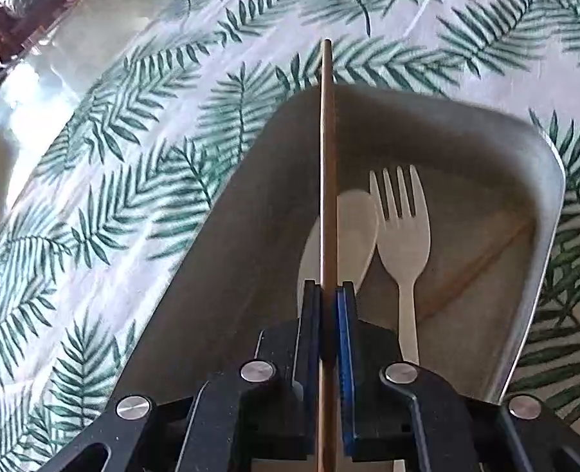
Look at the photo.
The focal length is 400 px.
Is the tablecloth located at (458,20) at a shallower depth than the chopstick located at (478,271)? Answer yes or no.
no
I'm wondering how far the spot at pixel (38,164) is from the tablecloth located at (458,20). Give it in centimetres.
39.7 centimetres
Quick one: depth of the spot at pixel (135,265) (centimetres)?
23.1 centimetres
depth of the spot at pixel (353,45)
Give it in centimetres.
24.9 centimetres
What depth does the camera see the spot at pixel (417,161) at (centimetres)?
17.3 centimetres
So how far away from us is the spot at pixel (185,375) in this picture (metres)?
0.163 metres
